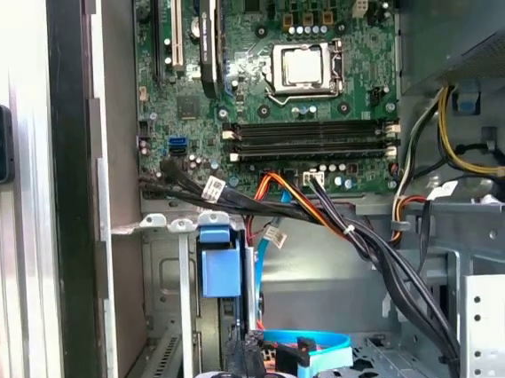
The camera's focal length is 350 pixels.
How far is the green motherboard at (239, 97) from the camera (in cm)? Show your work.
Physical size ≈ 24.2 cm
Edges: (138, 97), (397, 97)
Size in the image = 397 - 138 = 259 px
Depth = focal length · physical size / size in the image = 350 · 24.2 / 259 = 32.7 cm
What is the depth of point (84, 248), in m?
0.182
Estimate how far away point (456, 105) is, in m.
0.334
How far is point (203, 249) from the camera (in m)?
0.198
